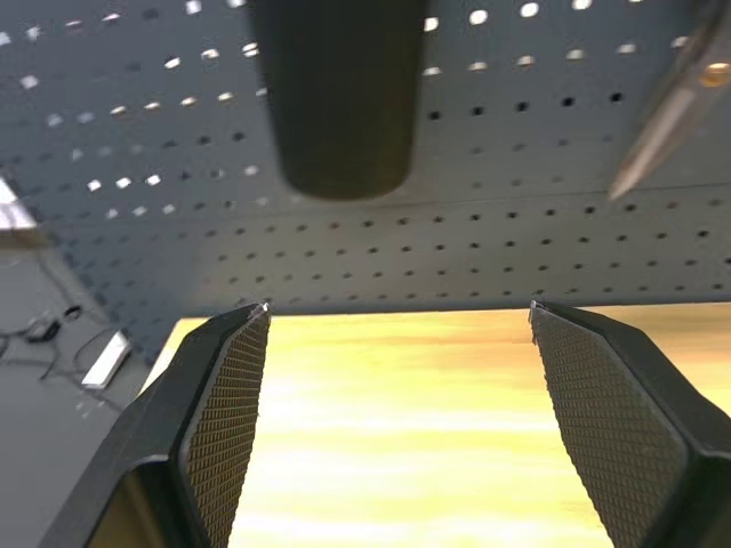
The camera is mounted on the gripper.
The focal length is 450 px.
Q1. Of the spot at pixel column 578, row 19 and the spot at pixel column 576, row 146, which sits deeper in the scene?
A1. the spot at pixel column 576, row 146

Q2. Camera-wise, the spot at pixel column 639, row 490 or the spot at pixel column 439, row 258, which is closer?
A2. the spot at pixel column 639, row 490

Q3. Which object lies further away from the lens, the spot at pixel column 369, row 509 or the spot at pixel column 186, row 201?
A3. the spot at pixel column 186, row 201

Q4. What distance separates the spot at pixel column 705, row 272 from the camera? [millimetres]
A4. 295 mm

